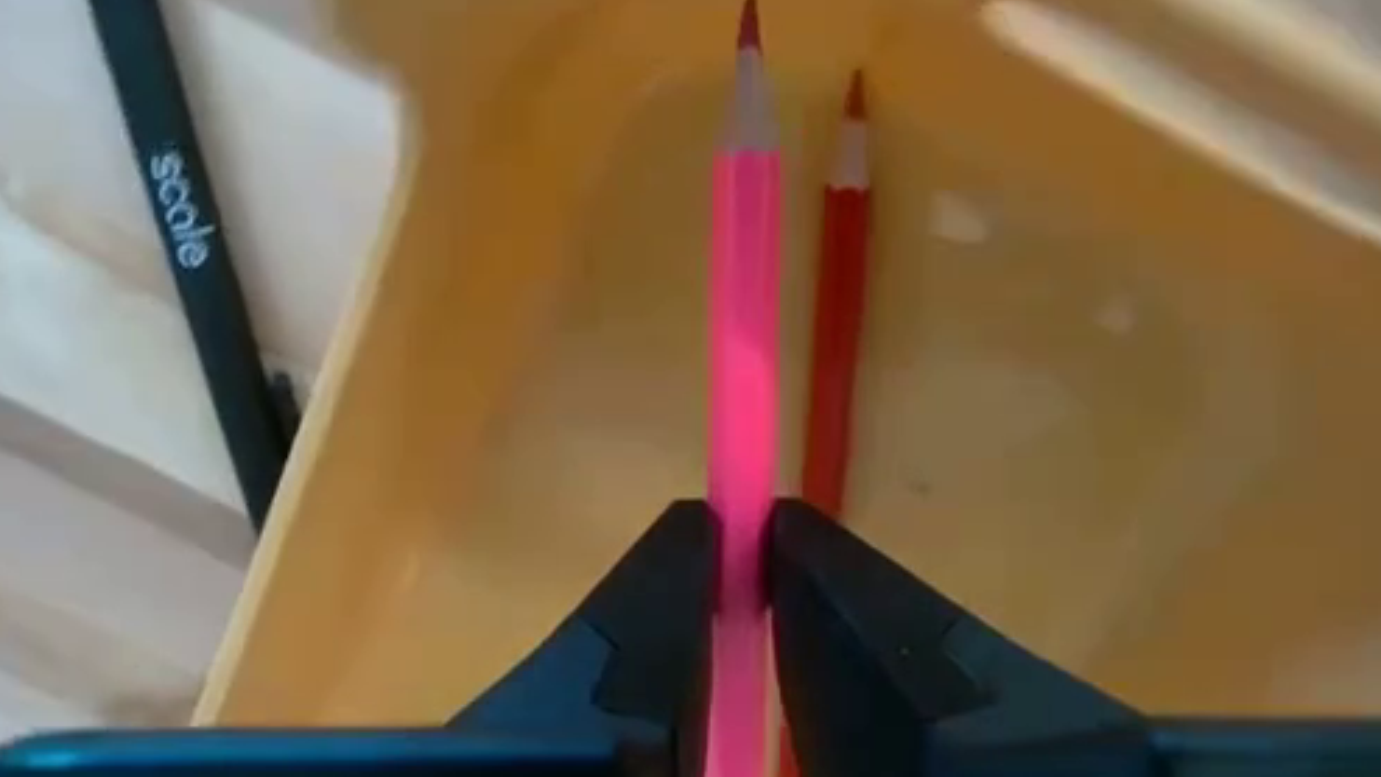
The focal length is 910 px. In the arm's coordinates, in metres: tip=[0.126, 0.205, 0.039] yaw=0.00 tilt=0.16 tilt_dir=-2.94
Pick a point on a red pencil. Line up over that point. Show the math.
Red pencil: pixel (834, 297)
Where the gripper would land: (772, 380)
Offset right in the image ≈ 0.010 m
Offset up in the image ≈ 0.015 m
Image right, in the arm's axes = (cos(yaw), sin(yaw)) = (cos(0.00), sin(0.00)) = (1.000, 0.000)
Image up, in the arm's axes = (-sin(yaw), cos(yaw)) = (0.000, 1.000)
Move = offset right × image right + offset up × image up = 0.010 × (1.000, 0.000) + 0.015 × (0.000, 1.000) = (0.010, 0.015) m
Goal = tip + move = (0.126, 0.205) + (0.010, 0.015) = (0.136, 0.220) m
Length of the move = √(0.010² + 0.015²) = 0.018 m
Lined up before moving (within 0.02 m)? 0.018 < 0.02, so yes
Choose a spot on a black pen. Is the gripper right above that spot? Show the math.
Black pen: pixel (174, 188)
Where the gripper would land: (772, 380)
Offset right in the image ≈ -0.098 m
Offset up in the image ≈ 0.031 m
Image right, in the arm's axes = (cos(yaw), sin(yaw)) = (cos(0.00), sin(0.00)) = (1.000, 0.000)
Image up, in the arm's axes = (-sin(yaw), cos(yaw)) = (0.000, 1.000)
Move = offset right × image right + offset up × image up = -0.098 × (1.000, 0.000) + 0.031 × (0.000, 1.000) = (-0.098, 0.031) m
Goal = tip + move = (0.126, 0.205) + (-0.098, 0.031) = (0.028, 0.236) m
Length of the move = √((-0.098)² + 0.031²) = 0.103 m
Lined up (within 0.02 m)? 0.103 ≥ 0.02, so no
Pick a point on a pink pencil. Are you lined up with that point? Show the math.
Pink pencil: pixel (745, 297)
Where the gripper would land: (772, 380)
Offset right in the image ≈ -0.001 m
Offset up in the image ≈ 0.031 m
Image right, in the arm's axes = (cos(yaw), sin(yaw)) = (cos(0.00), sin(0.00)) = (1.000, 0.000)
Image up, in the arm's axes = (-sin(yaw), cos(yaw)) = (0.000, 1.000)
Move = offset right × image right + offset up × image up = -0.001 × (1.000, 0.000) + 0.031 × (0.000, 1.000) = (-0.001, 0.031) m
Goal = tip + move = (0.126, 0.205) + (-0.001, 0.031) = (0.125, 0.236) m
Length of the move = √((-0.001)² + 0.031²) = 0.031 m
Lined up (within 0.02 m)? 0.031 ≥ 0.02, so no
